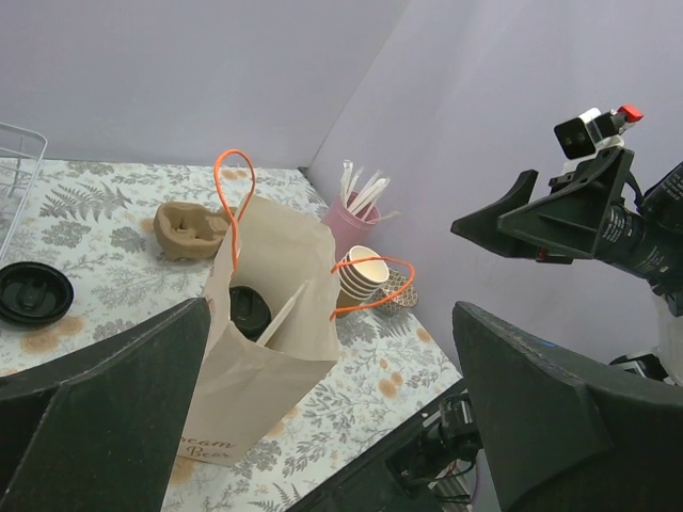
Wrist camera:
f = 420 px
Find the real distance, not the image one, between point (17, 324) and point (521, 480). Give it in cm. 59.9cm
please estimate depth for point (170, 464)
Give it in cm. About 11.7cm from the camera.
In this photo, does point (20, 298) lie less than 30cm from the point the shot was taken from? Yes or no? No.
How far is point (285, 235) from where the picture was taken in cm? The camera is 55.1cm from point (285, 235).
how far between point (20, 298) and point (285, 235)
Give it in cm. Somewhere around 34.9cm.
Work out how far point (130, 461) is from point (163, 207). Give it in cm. I get 67.4cm.
